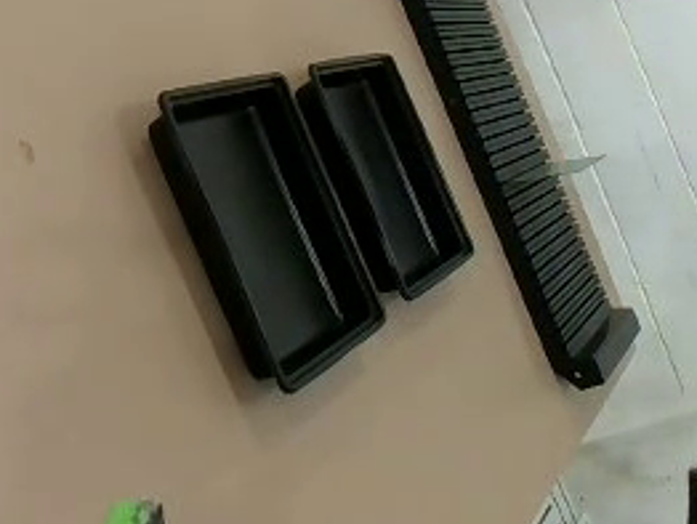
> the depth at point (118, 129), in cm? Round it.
about 55 cm
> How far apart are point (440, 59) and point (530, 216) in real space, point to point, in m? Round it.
about 0.19 m
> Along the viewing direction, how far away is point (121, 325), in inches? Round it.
about 20 in
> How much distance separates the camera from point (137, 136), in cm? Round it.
about 56 cm
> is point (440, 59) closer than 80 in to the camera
yes
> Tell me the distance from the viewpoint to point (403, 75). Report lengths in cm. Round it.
about 88 cm
